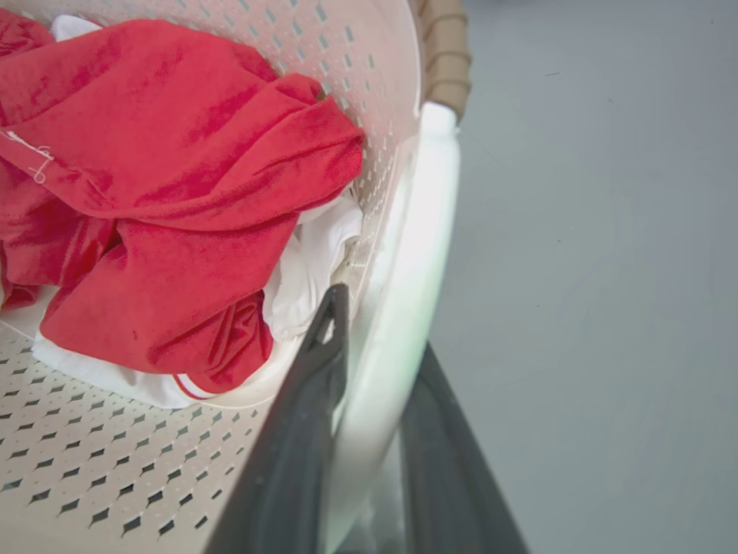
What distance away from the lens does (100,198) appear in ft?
0.559

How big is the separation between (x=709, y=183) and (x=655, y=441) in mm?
217

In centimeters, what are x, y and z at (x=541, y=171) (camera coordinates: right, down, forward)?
(14.0, -8.6, 31.2)

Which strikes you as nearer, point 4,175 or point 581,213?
point 4,175

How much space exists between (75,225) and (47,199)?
17mm

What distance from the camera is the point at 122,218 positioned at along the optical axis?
0.563ft

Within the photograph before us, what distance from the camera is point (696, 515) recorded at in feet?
1.013

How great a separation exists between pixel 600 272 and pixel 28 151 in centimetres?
38.7

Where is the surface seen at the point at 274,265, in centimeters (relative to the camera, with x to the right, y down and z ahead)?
(-4.5, -0.6, 18.2)

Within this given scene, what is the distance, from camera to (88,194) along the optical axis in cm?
17.0

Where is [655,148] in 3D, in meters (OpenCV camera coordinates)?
(0.234, -0.105, 0.311)

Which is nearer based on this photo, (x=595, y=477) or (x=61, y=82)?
(x=61, y=82)

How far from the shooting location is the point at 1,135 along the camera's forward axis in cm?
17.2

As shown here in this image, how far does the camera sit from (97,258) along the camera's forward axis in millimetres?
192

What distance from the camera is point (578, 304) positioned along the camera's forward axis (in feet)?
1.044

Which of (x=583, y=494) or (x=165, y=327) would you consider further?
(x=583, y=494)

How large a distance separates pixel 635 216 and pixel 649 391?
14.5 cm

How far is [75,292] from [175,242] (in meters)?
0.066

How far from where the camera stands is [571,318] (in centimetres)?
31.8

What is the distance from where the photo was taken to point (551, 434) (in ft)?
1.038

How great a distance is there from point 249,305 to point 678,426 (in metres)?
0.358
